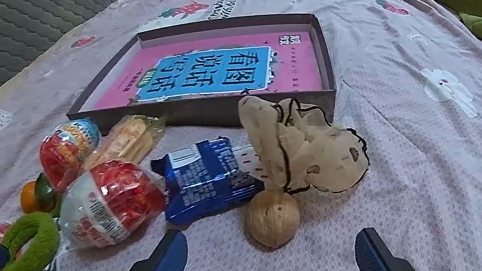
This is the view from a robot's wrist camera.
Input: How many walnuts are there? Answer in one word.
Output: One
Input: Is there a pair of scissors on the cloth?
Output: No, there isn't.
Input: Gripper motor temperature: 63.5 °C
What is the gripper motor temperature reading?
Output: 63.5 °C
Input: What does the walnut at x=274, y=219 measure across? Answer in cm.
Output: About 3.3 centimetres.
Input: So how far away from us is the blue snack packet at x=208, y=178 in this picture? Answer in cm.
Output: About 17.3 centimetres.
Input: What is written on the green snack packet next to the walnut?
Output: The packet is blue, not green.
